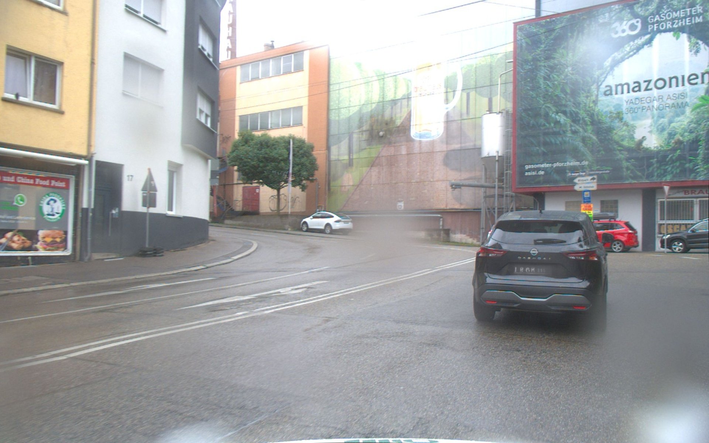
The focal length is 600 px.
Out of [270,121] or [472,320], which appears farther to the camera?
[270,121]

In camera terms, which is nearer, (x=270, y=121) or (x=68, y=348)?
(x=68, y=348)

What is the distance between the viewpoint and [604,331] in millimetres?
7755

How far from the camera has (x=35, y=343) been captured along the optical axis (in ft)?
24.3

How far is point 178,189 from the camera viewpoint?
24189 millimetres

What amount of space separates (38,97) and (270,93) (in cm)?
4377

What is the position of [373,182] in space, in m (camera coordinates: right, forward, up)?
(1.19, 53.21, 3.04)

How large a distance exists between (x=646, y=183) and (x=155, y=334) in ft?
100

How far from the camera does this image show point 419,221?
50.0m

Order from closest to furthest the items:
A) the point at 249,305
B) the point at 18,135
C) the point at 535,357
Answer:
the point at 535,357
the point at 249,305
the point at 18,135

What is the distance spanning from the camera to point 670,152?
3142cm

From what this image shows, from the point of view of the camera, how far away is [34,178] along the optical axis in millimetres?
17787

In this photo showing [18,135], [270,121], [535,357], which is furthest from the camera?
[270,121]

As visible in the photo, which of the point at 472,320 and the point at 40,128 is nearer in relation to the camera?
the point at 472,320

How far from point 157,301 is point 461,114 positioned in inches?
1578

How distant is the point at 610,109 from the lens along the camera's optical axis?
33319 mm

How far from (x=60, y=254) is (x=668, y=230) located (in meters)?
26.1

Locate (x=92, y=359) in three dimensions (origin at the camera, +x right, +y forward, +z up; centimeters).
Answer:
(-287, 640, -144)

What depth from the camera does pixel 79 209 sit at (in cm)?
1898

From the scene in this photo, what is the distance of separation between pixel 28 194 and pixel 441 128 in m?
36.3

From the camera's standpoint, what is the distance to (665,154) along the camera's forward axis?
3157 cm

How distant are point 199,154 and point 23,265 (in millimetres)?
9760

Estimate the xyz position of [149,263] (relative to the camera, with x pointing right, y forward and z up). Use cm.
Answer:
(-685, 1938, -141)
